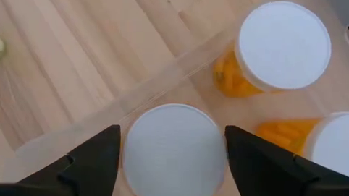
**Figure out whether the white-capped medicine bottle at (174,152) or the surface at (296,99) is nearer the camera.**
white-capped medicine bottle at (174,152)

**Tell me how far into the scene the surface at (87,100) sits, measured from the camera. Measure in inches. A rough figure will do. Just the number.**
7

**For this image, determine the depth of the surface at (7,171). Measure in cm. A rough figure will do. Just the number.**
17

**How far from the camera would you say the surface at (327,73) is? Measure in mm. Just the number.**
200

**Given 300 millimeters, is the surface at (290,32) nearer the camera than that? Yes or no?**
Yes

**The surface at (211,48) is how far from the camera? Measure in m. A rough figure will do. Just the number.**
0.19

